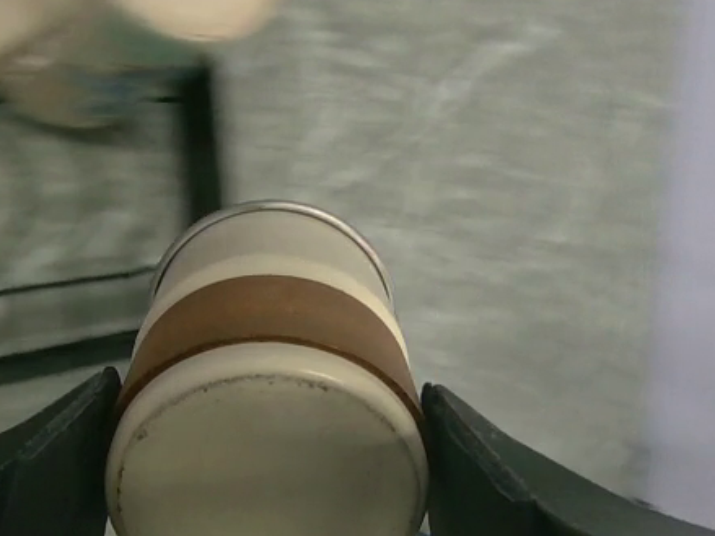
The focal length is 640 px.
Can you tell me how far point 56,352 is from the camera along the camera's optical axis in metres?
0.335

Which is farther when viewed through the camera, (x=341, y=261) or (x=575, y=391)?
(x=575, y=391)

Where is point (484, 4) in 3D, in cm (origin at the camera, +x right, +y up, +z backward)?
(10.5, 22.0, -56.0)

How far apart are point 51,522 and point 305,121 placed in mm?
376

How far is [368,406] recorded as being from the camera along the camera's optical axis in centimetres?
11.1

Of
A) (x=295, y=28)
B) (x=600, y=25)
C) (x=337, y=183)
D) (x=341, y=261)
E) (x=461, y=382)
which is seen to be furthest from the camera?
(x=600, y=25)

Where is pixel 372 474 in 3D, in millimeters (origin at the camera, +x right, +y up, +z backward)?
(3, -38, -115)

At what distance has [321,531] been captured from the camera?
0.119 m

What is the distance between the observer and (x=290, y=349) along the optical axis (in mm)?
111

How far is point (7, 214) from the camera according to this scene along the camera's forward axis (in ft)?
1.040

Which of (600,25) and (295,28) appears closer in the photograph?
(295,28)

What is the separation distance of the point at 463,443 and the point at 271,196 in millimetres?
337

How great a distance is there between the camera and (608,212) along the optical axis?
712 millimetres

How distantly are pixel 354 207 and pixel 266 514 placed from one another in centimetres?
36.9

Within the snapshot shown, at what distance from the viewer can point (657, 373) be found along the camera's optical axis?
83.6 centimetres

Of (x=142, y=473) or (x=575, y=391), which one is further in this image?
(x=575, y=391)

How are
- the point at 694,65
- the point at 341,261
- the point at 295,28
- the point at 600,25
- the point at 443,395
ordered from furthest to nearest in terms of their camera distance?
the point at 694,65, the point at 600,25, the point at 295,28, the point at 341,261, the point at 443,395

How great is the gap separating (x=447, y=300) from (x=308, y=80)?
21.6 cm

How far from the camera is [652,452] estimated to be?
83.7 cm

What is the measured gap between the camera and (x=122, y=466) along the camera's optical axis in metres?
0.108

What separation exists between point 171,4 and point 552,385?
0.566 meters

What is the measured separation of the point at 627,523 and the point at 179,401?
0.070 meters

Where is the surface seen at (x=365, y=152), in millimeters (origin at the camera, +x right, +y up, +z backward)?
(5, 84, -479)
